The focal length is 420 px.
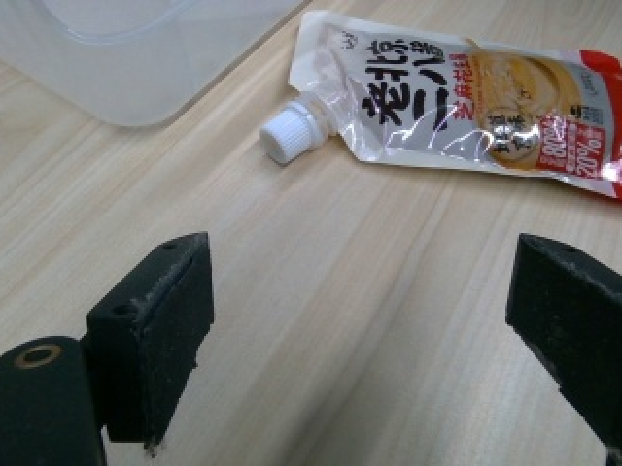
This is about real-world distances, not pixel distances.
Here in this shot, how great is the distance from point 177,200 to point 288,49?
3.88 inches

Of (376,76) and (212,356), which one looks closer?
(212,356)

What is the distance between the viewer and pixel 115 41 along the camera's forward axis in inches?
5.06

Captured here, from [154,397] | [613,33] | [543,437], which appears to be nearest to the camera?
[154,397]

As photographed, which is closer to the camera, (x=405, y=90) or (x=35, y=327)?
(x=35, y=327)

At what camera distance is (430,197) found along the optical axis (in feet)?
0.560

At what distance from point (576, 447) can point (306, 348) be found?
0.296ft

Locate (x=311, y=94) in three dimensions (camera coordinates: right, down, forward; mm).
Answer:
(0, -57, 172)

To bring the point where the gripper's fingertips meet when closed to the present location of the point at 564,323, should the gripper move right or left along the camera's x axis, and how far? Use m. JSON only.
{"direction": "right", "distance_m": 0.034}

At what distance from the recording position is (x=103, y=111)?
0.163m

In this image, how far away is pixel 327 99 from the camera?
17.2cm

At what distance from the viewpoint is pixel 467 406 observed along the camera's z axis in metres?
0.133

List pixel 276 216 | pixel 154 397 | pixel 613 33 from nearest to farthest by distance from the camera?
pixel 154 397 < pixel 276 216 < pixel 613 33

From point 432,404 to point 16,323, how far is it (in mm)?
135

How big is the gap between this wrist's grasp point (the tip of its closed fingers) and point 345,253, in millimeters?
44

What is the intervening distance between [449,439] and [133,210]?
134 mm

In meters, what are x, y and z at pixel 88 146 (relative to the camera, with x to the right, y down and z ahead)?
(-0.090, -0.035, 0.171)

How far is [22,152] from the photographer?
168 millimetres

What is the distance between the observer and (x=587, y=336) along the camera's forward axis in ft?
0.235

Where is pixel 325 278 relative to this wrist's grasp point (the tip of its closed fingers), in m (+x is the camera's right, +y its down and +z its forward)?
(-0.009, 0.010, 0.039)

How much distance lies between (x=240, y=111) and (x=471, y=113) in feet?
0.323

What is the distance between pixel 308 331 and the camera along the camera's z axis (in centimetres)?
14.1

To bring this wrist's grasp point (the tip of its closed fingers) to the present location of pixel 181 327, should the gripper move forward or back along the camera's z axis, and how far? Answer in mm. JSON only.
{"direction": "back", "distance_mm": 32}

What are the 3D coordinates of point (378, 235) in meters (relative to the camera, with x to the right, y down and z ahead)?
(0.026, 0.001, 0.160)

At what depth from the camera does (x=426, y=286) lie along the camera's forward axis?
0.152 meters

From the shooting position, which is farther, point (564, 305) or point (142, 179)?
point (142, 179)
